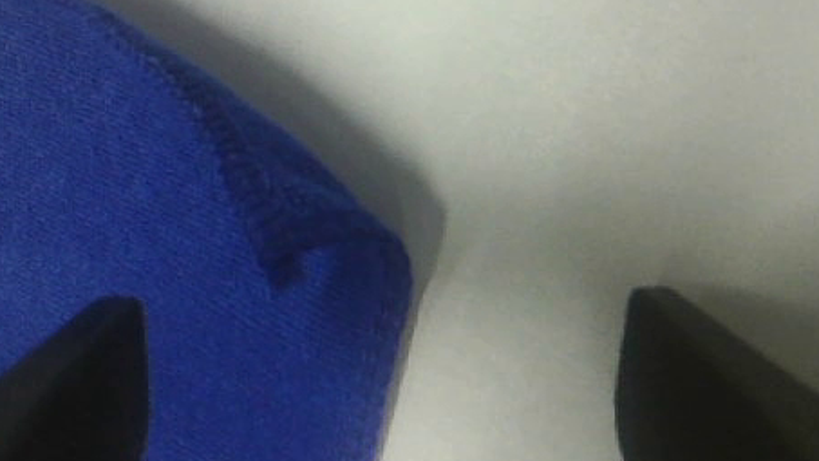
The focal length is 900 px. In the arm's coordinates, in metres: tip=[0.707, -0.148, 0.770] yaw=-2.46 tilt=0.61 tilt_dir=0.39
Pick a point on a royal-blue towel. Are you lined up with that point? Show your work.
Royal-blue towel: at (15, 163)
Spot straight below the gripper: (476, 292)
Gap right in the picture ≈ -0.105 m
Gap up in the picture ≈ 0.008 m
Picture right, in the arm's axes = (cos(yaw), sin(yaw)) = (cos(-2.46), sin(-2.46)) = (-0.777, -0.630)
Picture up, in the arm's axes = (-sin(yaw), cos(yaw)) = (0.630, -0.777)
Move = gap right * picture right + gap up * picture up = -0.105 * (-0.777, -0.630) + 0.008 * (0.630, -0.777) = (0.087, 0.060) m
Goal = tip + move = (0.707, -0.148) + (0.087, 0.060) = (0.794, -0.088) m
Length of the move = sqrt(0.087^2 + 0.060^2) = 0.106 m
Lined up (within 0.02 m)? 0.106 >= 0.02, so no
